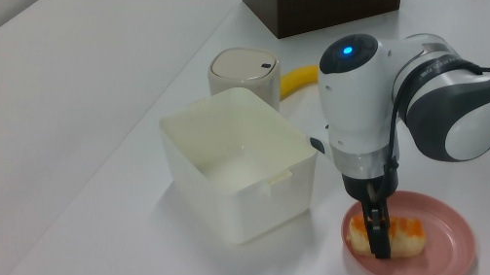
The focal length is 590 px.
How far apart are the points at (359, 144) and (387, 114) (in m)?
0.05
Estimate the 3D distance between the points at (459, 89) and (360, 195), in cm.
22.8
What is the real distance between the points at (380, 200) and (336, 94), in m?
0.20
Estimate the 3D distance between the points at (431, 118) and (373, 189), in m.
0.18
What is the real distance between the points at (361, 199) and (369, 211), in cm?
2.3
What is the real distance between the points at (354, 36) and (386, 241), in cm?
29.3
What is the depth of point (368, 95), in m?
0.68
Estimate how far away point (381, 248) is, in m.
0.83
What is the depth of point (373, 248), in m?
0.82
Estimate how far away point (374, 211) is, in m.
0.82
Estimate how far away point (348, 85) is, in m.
0.67
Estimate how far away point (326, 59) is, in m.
0.69
